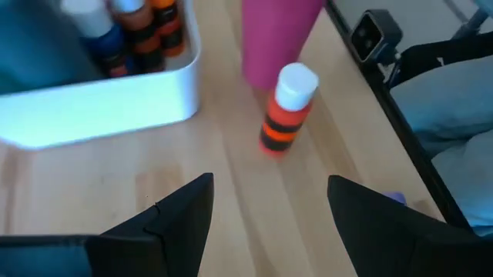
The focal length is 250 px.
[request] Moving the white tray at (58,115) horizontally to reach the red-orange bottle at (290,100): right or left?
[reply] right
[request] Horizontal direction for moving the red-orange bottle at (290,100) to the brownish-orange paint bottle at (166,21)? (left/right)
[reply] left
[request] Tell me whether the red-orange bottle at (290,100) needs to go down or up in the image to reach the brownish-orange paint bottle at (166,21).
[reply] up
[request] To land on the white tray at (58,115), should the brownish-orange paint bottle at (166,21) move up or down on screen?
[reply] down
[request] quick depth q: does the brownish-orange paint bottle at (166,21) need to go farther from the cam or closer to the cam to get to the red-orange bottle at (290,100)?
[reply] closer
